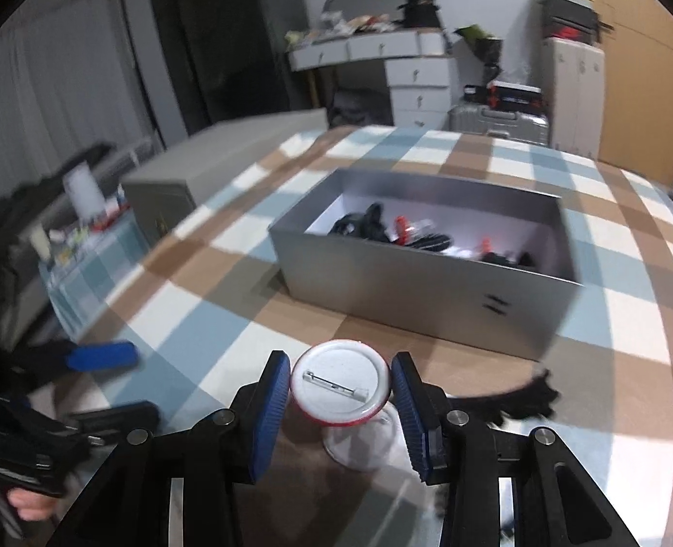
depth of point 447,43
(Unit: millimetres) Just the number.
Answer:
1196
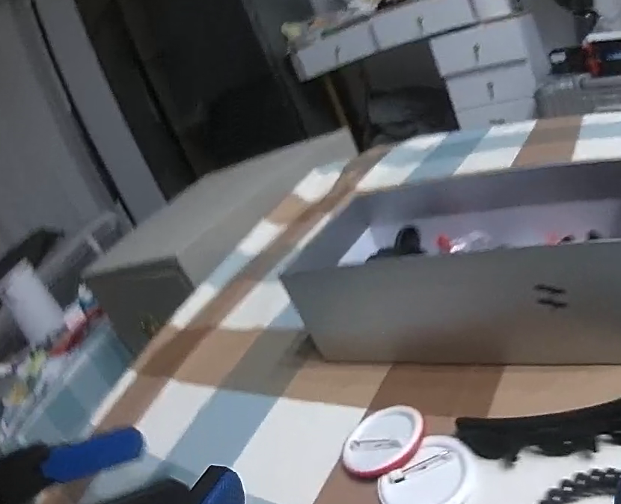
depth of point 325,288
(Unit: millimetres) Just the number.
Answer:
234
